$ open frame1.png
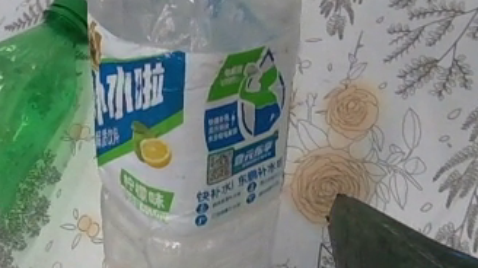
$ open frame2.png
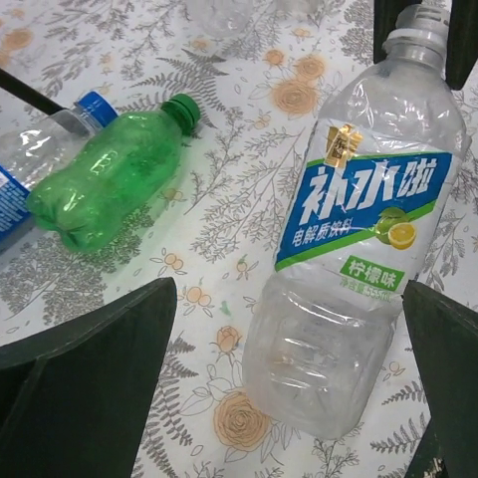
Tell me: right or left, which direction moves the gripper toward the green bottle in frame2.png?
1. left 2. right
1
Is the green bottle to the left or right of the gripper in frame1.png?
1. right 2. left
2
